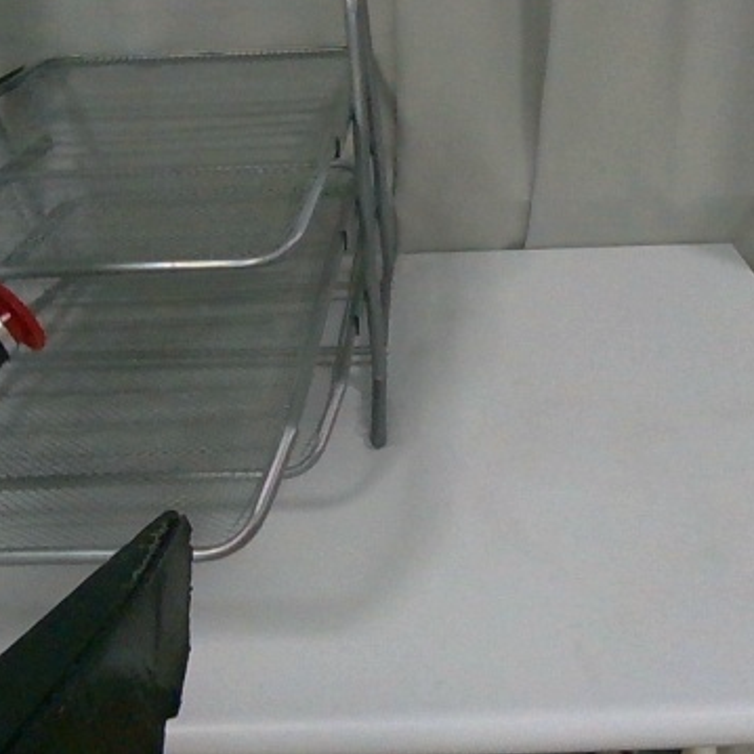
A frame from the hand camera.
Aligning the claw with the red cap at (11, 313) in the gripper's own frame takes 8.2 inches left and 4.8 inches down.
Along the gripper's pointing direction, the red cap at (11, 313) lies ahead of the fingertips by 10.5 inches.
